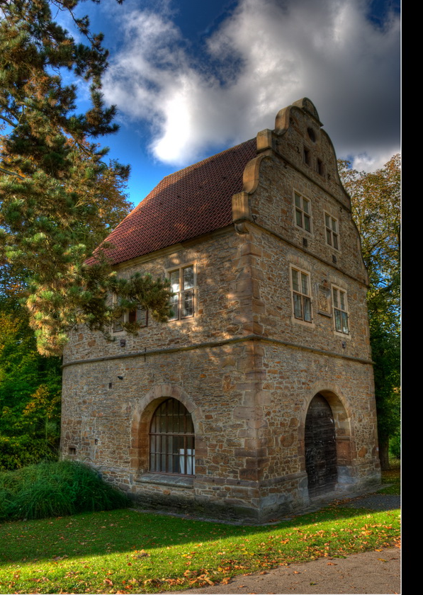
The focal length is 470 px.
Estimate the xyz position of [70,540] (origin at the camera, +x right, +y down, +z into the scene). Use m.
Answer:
(-2.65, 4.58, 8.78)

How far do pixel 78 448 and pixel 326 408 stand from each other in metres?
8.12

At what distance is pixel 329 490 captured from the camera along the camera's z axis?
14.2 meters

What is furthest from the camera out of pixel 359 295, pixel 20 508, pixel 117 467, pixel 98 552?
pixel 359 295

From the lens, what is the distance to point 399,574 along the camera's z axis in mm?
6428

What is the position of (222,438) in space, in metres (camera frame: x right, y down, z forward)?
(0.26, 3.33, 11.07)

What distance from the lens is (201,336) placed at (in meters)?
12.1

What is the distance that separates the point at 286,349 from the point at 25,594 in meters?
8.15

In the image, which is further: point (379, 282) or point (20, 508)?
point (379, 282)

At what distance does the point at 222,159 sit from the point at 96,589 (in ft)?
43.5

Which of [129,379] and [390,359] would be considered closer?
[129,379]

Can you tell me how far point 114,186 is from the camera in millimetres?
19309

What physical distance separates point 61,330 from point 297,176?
28.7 feet

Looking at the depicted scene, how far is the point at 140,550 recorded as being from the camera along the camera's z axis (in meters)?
7.91

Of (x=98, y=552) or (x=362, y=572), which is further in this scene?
(x=98, y=552)

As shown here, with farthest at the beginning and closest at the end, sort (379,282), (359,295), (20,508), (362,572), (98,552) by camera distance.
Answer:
1. (379,282)
2. (359,295)
3. (20,508)
4. (98,552)
5. (362,572)

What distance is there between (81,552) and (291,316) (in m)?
7.51

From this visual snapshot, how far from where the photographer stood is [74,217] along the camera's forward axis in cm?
858

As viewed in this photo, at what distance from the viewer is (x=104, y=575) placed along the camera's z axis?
643cm

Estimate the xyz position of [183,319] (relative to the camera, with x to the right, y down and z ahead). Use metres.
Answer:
(-0.75, 0.58, 12.61)

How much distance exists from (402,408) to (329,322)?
995 cm

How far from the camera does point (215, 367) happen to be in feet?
38.0

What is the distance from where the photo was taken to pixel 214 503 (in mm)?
10917
